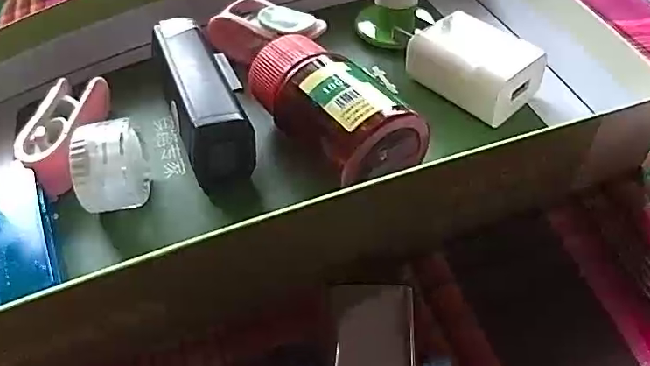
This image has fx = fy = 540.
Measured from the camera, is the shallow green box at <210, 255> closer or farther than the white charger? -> closer
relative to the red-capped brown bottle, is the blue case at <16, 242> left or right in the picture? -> left
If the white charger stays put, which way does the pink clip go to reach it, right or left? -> right
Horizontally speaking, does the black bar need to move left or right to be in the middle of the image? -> right
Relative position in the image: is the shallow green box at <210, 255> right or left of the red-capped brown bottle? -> left
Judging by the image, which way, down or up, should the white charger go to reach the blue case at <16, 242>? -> down
